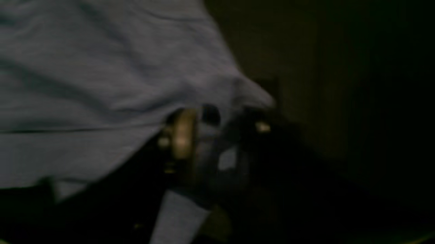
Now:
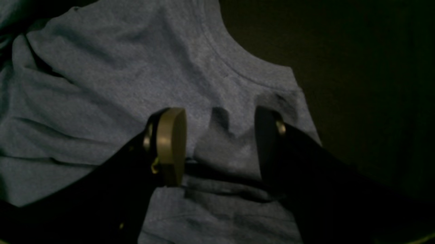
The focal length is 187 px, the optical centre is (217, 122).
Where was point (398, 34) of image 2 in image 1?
out of view
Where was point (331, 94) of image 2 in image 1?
[250, 21]
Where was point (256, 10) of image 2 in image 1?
out of view
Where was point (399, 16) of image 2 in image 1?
out of view
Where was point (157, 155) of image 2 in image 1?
on the gripper
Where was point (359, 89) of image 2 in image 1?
[277, 13]
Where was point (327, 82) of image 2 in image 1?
[245, 10]
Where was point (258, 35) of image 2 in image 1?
out of view
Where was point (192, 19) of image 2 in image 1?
out of view
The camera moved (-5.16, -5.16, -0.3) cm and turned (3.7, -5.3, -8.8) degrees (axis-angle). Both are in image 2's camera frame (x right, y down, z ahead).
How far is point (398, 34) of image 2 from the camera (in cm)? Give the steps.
Match in image 1: out of view, so can't triangulate
Estimated depth: about 19.3 cm
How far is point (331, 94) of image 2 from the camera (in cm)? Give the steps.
Match in image 1: (250, 21)
Lens distortion: small
Without the rotation = (250, 21) rotated by (-3.7, 5.3, 8.8) degrees = (281, 41)
Shift in y = 41 - 94 = -53 px
Pixels from centre = 41 - 122 = -81 px
Depth = (focal length * move down - pixels from centre * move ahead) / shift = (187 * (-5.16) - (-81) * (-0.3)) / (-53) = (-964.92 - 24.3) / (-53) = -989.22 / (-53) = 18.7 cm
